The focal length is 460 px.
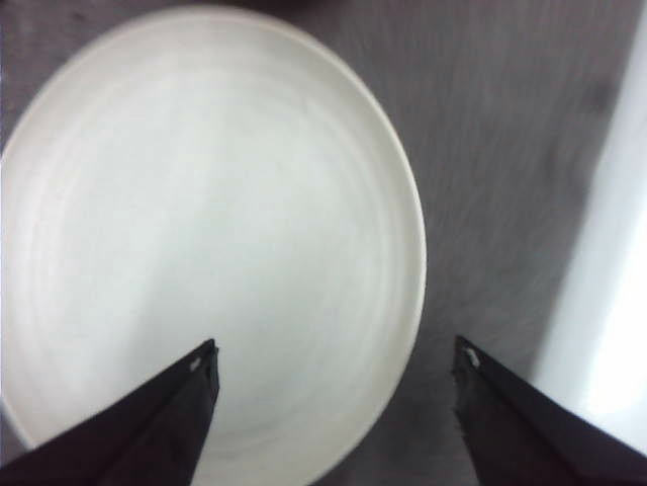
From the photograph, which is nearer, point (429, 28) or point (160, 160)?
point (429, 28)

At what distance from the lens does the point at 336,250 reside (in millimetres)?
197

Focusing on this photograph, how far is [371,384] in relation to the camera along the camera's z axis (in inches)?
7.38

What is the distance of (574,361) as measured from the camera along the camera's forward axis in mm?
171

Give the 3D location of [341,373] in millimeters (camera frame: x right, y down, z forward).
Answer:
(2, 55, 192)

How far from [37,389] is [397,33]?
244 millimetres

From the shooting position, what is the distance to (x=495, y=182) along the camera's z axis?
0.184m

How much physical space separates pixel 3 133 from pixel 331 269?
7.97 inches

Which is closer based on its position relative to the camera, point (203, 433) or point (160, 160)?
point (203, 433)

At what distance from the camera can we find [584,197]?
0.574 ft

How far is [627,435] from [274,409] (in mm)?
134

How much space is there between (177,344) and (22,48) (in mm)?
185

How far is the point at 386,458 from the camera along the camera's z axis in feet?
0.617

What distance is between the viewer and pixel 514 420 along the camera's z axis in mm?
89

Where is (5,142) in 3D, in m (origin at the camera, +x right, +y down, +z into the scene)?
(-0.182, -0.055, 0.253)

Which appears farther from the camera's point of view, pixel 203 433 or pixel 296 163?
pixel 296 163

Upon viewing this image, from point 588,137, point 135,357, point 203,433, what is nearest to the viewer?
point 203,433

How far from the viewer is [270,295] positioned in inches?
7.96

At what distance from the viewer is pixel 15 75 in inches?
9.88

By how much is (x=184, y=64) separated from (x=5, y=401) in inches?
7.59

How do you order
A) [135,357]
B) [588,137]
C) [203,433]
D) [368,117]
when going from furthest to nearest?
[135,357], [368,117], [588,137], [203,433]

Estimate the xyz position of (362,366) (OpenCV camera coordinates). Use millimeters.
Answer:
(11, 51, 189)
